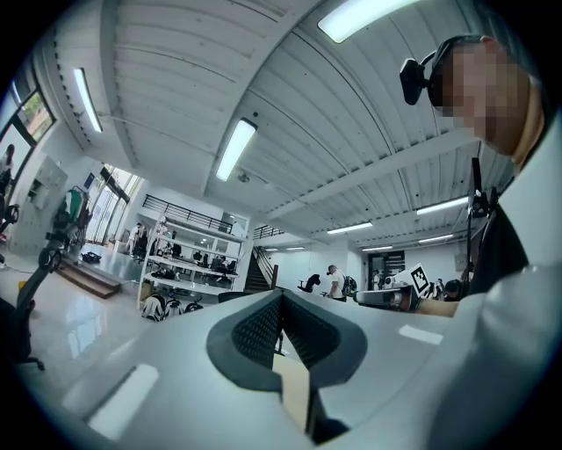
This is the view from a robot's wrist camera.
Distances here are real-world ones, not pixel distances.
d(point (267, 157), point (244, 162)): 0.44 m.
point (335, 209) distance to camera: 3.18 m.
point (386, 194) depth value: 2.22 m.
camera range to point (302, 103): 1.11 m.
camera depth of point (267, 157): 1.97 m.
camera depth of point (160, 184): 2.49 m.
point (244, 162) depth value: 2.12 m.
